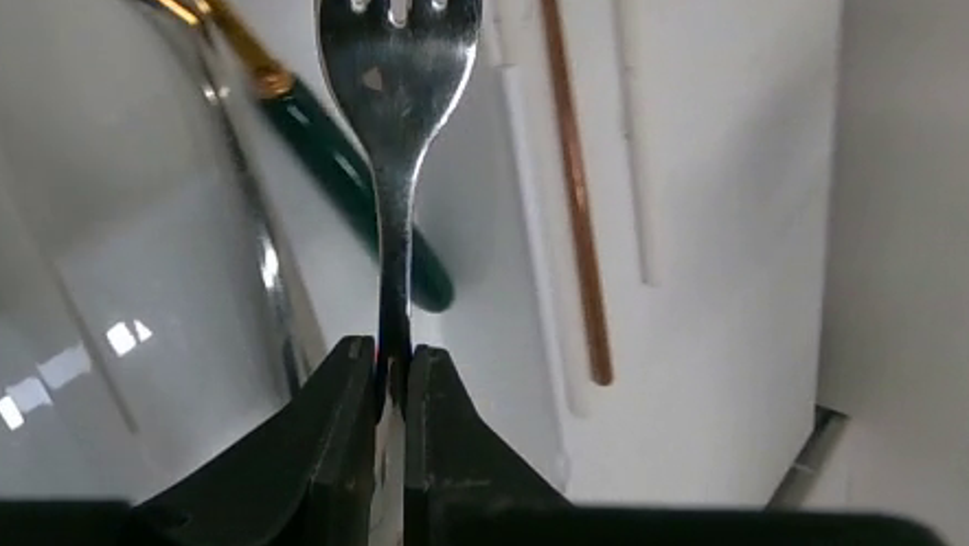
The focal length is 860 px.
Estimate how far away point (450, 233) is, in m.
0.23
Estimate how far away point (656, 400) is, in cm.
39.1
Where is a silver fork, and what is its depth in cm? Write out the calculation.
Pixel: (395, 75)
Endpoints: (326, 68), (471, 72)
Span in pixels = √((471 - 326)² + (72 - 68)²) = 145 px
True span ≈ 2.1 cm
Depth = focal length · true span / span in pixels = 860 · 2.1 / 145 = 12.5 cm
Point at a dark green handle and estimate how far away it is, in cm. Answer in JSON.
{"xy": [299, 115], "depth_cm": 18.0}
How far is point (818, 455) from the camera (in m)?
0.65
